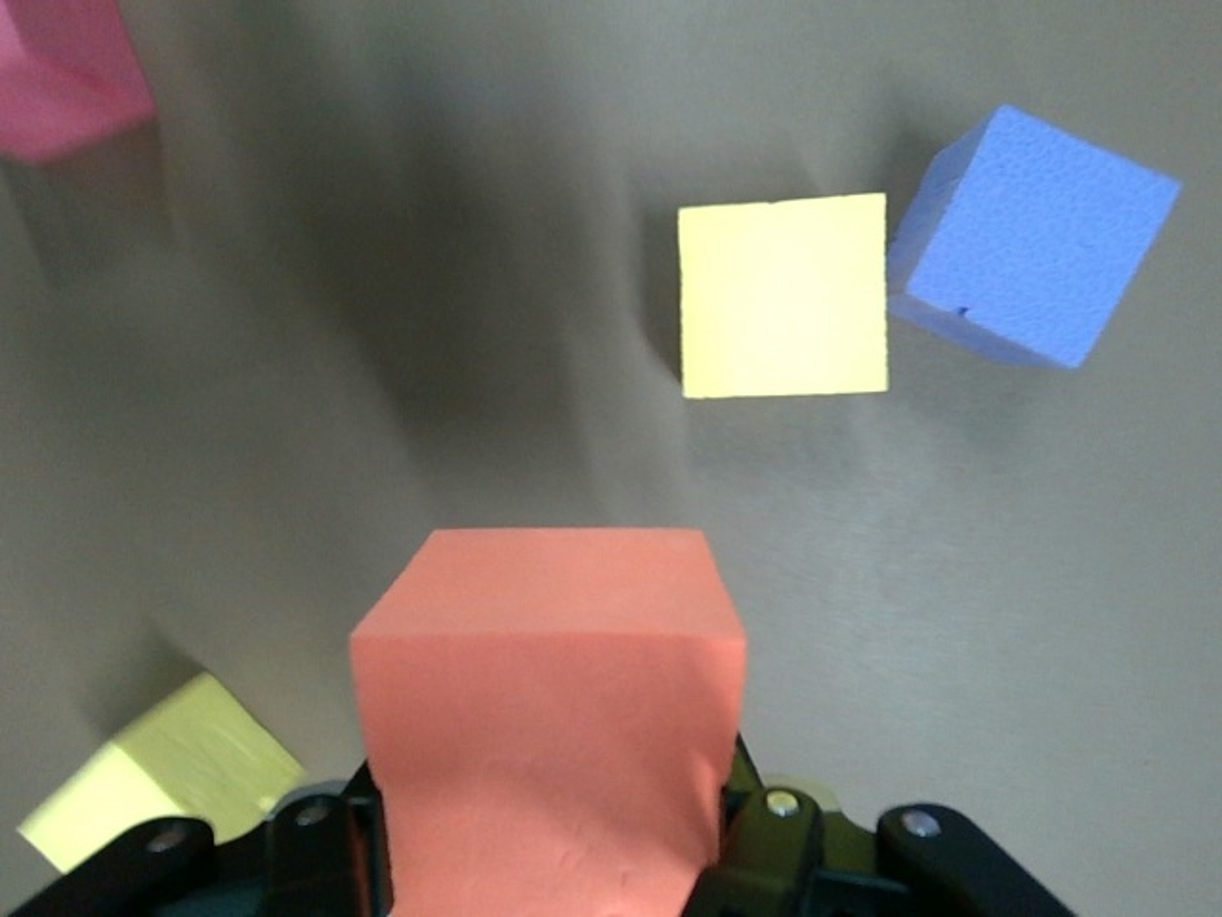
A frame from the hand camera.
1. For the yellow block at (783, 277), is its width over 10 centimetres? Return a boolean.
False
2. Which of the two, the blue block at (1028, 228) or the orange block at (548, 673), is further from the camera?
The blue block.
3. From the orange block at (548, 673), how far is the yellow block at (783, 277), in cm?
Approx. 15.7 centimetres.
